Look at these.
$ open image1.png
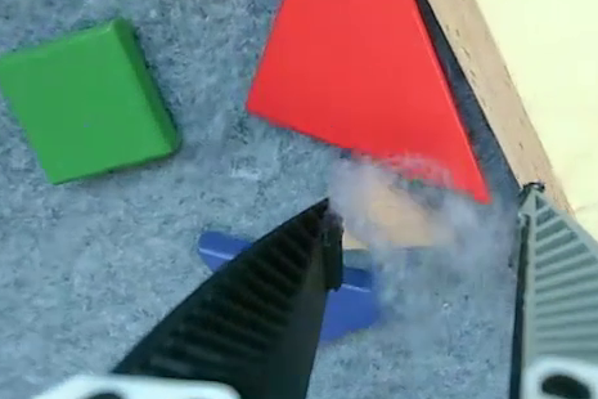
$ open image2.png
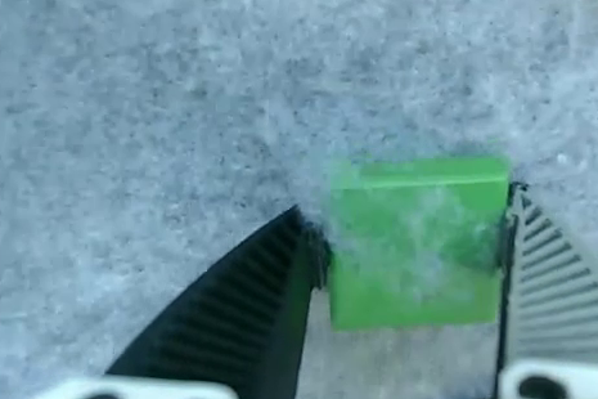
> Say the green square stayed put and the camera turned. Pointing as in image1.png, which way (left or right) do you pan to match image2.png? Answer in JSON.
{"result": "left"}
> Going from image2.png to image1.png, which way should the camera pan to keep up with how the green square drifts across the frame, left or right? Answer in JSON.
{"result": "left"}
